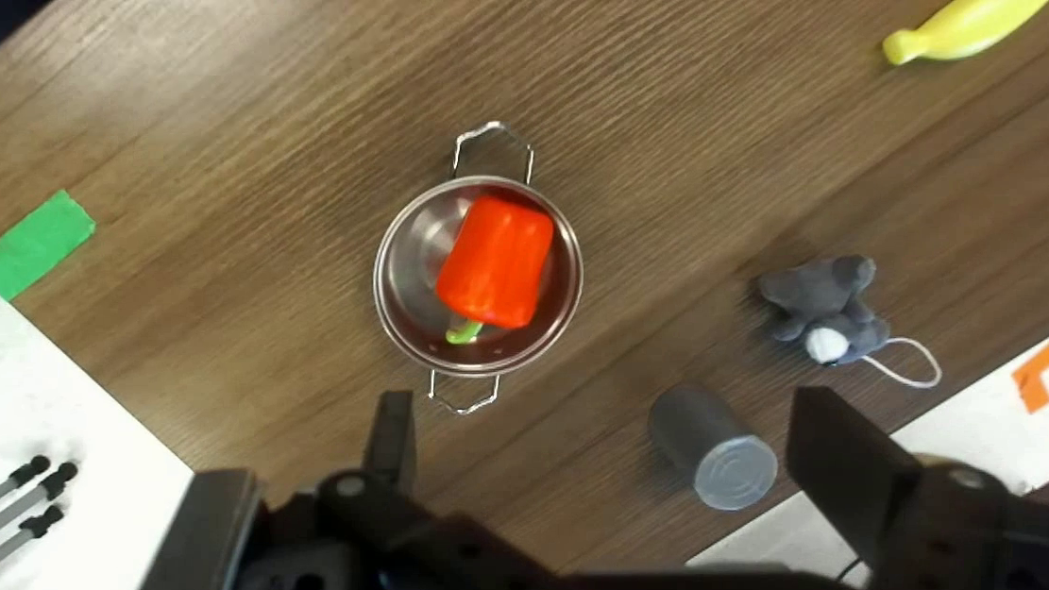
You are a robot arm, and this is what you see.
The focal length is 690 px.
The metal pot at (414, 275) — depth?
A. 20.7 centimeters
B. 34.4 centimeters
B
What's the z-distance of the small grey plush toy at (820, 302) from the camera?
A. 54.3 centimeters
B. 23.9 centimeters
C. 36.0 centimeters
C
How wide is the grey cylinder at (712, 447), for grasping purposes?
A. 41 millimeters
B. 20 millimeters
A
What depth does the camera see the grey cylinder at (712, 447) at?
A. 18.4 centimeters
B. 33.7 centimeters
B
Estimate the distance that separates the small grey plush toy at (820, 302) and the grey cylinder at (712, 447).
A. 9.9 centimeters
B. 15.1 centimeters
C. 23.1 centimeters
A
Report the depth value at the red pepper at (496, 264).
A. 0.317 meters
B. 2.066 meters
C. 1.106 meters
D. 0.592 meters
A
